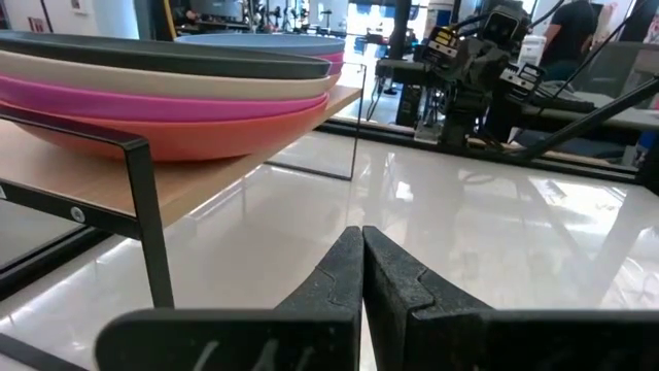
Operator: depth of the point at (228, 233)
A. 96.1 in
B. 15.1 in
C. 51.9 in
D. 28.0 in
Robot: B.
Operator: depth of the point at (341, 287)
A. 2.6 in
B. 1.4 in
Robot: A.
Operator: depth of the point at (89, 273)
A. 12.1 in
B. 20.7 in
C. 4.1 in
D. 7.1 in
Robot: A.
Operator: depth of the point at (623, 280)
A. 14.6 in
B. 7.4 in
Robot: A.
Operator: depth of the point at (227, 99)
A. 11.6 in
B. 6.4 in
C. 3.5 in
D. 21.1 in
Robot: B.
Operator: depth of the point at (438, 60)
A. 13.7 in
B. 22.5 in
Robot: B.
